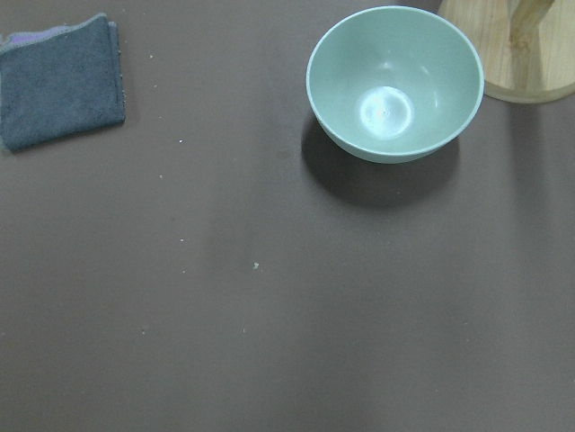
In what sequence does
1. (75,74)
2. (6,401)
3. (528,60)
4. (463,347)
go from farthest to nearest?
(75,74), (528,60), (6,401), (463,347)

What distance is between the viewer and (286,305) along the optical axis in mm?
335

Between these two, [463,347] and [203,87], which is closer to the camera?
[463,347]

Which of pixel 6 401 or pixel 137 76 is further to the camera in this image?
pixel 137 76

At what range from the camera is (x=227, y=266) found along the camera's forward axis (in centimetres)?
34.9

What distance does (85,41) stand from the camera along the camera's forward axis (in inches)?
16.32

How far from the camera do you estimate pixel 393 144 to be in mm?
353

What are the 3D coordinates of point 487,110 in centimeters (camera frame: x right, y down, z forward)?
(17.5, -9.2, 36.5)

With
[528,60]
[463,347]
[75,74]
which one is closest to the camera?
[463,347]

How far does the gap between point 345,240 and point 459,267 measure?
0.092 m

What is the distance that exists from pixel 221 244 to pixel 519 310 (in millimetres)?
241

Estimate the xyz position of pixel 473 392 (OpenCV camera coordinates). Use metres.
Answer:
(0.136, 0.131, 0.304)

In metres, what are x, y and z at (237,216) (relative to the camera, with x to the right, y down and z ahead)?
(-0.044, 0.002, 0.360)

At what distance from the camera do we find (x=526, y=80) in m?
0.359

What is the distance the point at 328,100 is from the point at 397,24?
8.5 centimetres

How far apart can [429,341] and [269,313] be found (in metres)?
0.126

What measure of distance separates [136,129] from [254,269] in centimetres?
17.9

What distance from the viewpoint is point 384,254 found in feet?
1.110

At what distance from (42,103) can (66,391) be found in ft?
0.868

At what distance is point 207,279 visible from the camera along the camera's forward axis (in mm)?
347

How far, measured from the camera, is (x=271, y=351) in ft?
1.071

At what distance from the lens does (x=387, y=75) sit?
36.9 centimetres
